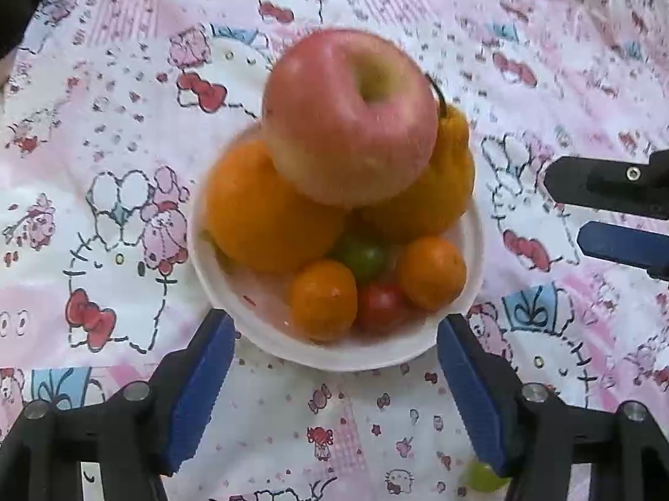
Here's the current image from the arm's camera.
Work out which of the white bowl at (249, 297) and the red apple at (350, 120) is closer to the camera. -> red apple
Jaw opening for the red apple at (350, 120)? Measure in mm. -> 76
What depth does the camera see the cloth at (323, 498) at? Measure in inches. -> 6.7
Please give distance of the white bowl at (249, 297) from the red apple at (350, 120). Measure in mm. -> 128
